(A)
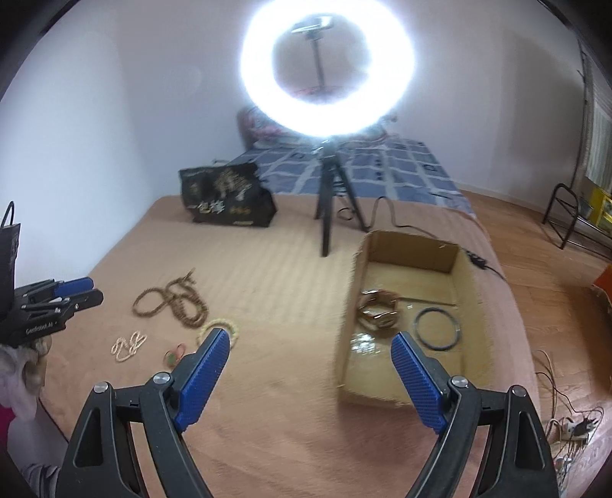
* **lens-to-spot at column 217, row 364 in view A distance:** 9.4 cm
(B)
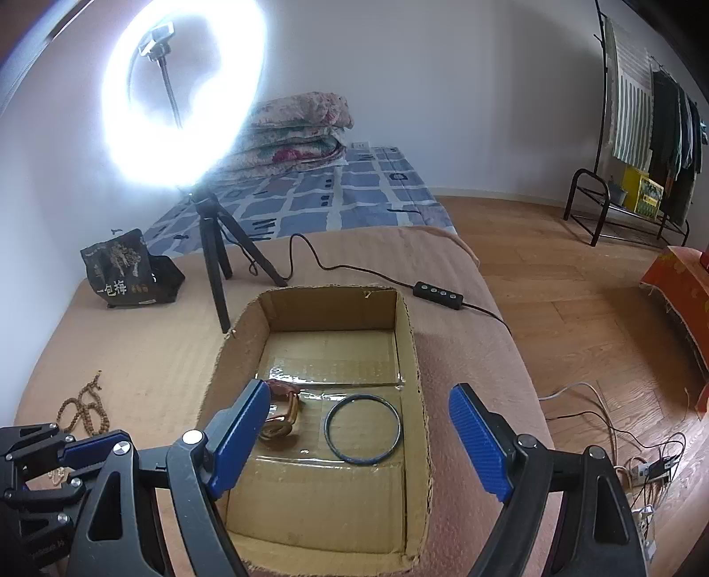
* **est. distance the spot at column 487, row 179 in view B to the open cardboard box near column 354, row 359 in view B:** 163.9 cm
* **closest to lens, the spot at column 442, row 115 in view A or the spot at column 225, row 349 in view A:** The spot at column 225, row 349 in view A
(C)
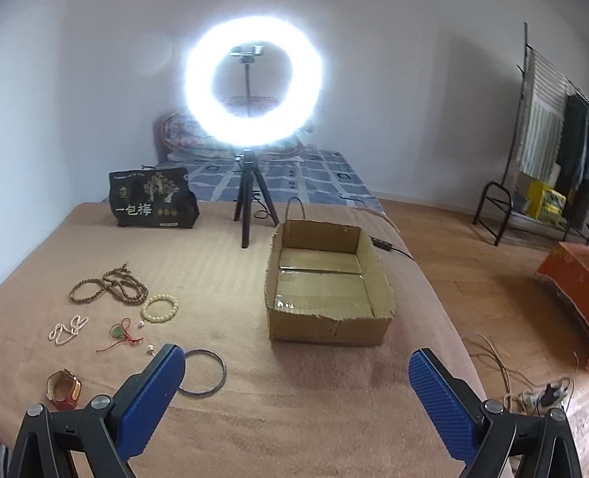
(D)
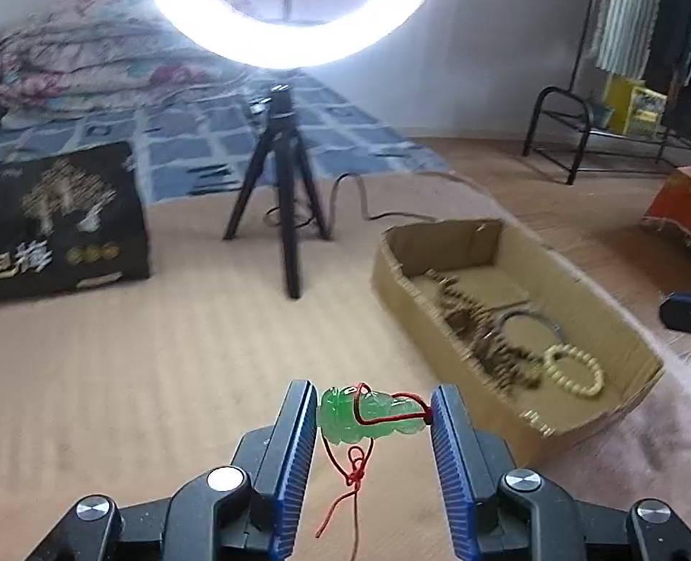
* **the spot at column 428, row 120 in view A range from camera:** 118.8 cm
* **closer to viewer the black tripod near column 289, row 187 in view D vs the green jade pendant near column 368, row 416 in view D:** The green jade pendant
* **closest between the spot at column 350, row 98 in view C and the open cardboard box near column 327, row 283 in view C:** The open cardboard box near column 327, row 283 in view C
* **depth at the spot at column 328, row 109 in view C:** 162.8 cm
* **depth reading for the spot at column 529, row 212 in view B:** 134.2 cm
